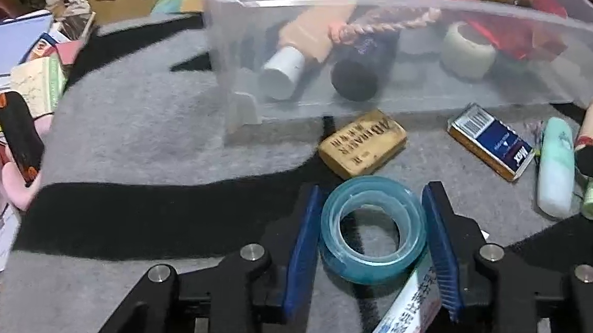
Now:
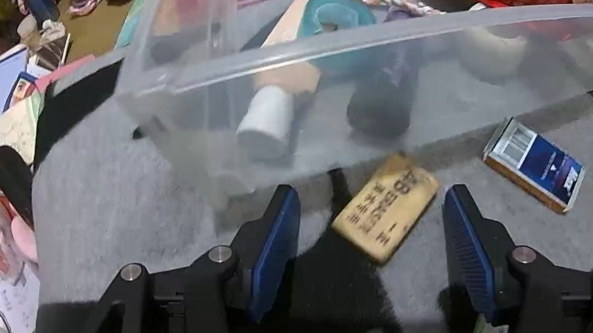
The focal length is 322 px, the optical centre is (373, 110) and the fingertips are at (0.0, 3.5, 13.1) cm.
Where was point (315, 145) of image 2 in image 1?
[314, 99]
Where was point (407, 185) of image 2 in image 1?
[381, 129]
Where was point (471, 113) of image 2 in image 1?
[442, 98]
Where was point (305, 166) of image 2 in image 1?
[304, 111]
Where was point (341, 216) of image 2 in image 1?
[326, 140]
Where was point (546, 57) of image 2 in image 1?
[514, 71]
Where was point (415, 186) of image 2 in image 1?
[388, 131]
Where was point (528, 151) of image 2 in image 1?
[485, 128]
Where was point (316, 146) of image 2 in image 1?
[315, 100]
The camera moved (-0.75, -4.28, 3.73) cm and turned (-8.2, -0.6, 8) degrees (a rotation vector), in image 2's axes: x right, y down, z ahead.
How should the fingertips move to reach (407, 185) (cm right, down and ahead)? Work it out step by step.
Match in image 1: (381, 129)
Lens distortion: small
With the camera's turn undone = (381, 129) rotated by (8.2, 0.6, -8) degrees = (384, 81)
Disparity in y = 81 - 185 = -104 px
Pixels from centre = 81 - 110 = -29 px
Depth = (focal length × move down - pixels from centre × move ahead) / disparity = (322 × (-4.28) - (-29) × 3.73) / (-104) = (-1378.16 - (-108.17)) / (-104) = -1269.99 / (-104) = 12.2 cm
Right of the camera = (x - centre x) × depth / focal length = (407 - 373) × 12.2 / 322 = 1.3 cm
Down from the camera = (y - centre y) × depth / focal length = (185 - 110) × 12.2 / 322 = 2.8 cm
From the fingertips = (right, down, depth) - fingertips = (1.3, 2.8, 12.2) - (0.0, 3.5, 13.1) = (1.3, -0.7, -0.9) cm
Is that point where the fingertips would close? yes
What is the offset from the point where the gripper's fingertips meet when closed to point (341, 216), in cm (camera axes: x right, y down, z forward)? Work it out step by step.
Match in image 1: (326, 140)
Lens distortion: small
With the camera's turn undone = (326, 140) rotated by (8.2, 0.6, -8) degrees = (331, 100)
Disparity in y = 100 - 216 = -116 px
Pixels from centre = 100 - 110 = -10 px
Depth = (focal length × move down - pixels from centre × move ahead) / disparity = (322 × (-4.28) - (-10) × 3.73) / (-116) = (-1378.16 - (-37.3)) / (-116) = -1340.86 / (-116) = 11.6 cm
Right of the camera ≈ -1.2 cm
Down from the camera ≈ 4.0 cm
From the fingertips = (right, down, depth) - fingertips = (-1.2, 4.0, 11.6) - (0.0, 3.5, 13.1) = (-1.2, 0.5, -1.5) cm
Is that point where the fingertips would close? yes
